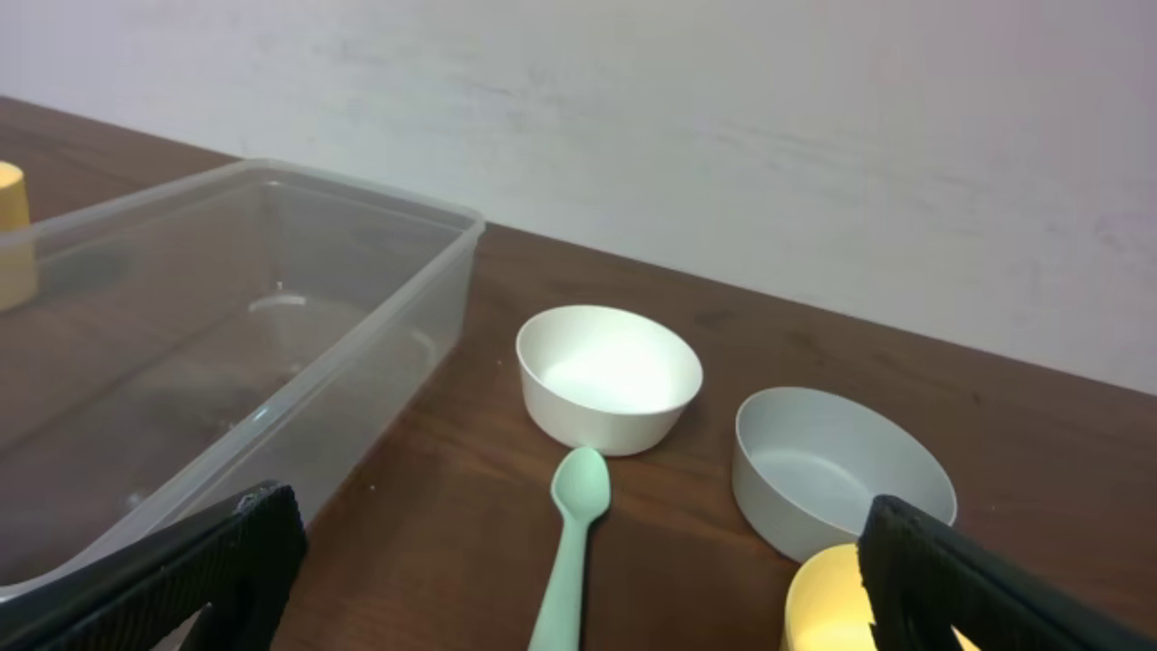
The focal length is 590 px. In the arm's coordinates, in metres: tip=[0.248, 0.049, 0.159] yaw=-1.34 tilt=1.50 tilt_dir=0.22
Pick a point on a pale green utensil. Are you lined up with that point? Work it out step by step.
Pale green utensil: at (581, 487)
Where the gripper would land if lowered straight down: below the picture
Error right in the picture ≈ 0.022 m
Error up in the picture ≈ 0.172 m
Picture right, in the arm's axes = (cos(yaw), sin(yaw)) = (cos(-1.34), sin(-1.34)) = (0.229, -0.973)
Picture up, in the arm's axes = (-sin(yaw), cos(yaw)) = (0.973, 0.229)
Move = error right × picture right + error up × picture up = 0.022 × (0.229, -0.973) + 0.172 × (0.973, 0.229) = (0.172, 0.018) m
Goal = tip + move = (0.248, 0.049) + (0.172, 0.018) = (0.420, 0.067) m
Distance to move = √(0.172² + 0.018²) = 0.173 m
Lined up (within 0.02 m)? 0.173 ≥ 0.02, so no
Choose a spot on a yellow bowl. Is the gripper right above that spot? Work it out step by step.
Yellow bowl: at (828, 606)
Where the gripper would land if lowered straight down: below the picture
Error right in the picture ≈ 0.133 m
Error up in the picture ≈ 0.102 m
Picture right, in the arm's axes = (cos(yaw), sin(yaw)) = (cos(-1.34), sin(-1.34)) = (0.229, -0.973)
Picture up, in the arm's axes = (-sin(yaw), cos(yaw)) = (0.973, 0.229)
Move = error right × picture right + error up × picture up = 0.133 × (0.229, -0.973) + 0.102 × (0.973, 0.229) = (0.130, -0.106) m
Goal = tip + move = (0.248, 0.049) + (0.130, -0.106) = (0.378, -0.057) m
Distance to move = √(0.130² + (-0.106)²) = 0.168 m
Lined up (within 0.02 m)? 0.168 ≥ 0.02, so no
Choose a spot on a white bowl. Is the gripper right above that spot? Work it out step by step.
White bowl: at (611, 371)
Where the gripper would land if lowered straight down: below the picture
Error right in the picture ≈ 0.044 m
Error up in the picture ≈ 0.279 m
Picture right, in the arm's axes = (cos(yaw), sin(yaw)) = (cos(-1.34), sin(-1.34)) = (0.229, -0.973)
Picture up, in the arm's axes = (-sin(yaw), cos(yaw)) = (0.973, 0.229)
Move = error right × picture right + error up × picture up = 0.044 × (0.229, -0.973) + 0.279 × (0.973, 0.229) = (0.282, 0.021) m
Goal = tip + move = (0.248, 0.049) + (0.282, 0.021) = (0.530, 0.070) m
Distance to move = √(0.282² + 0.021²) = 0.283 m
Lined up (within 0.02 m)? 0.283 ≥ 0.02, so no
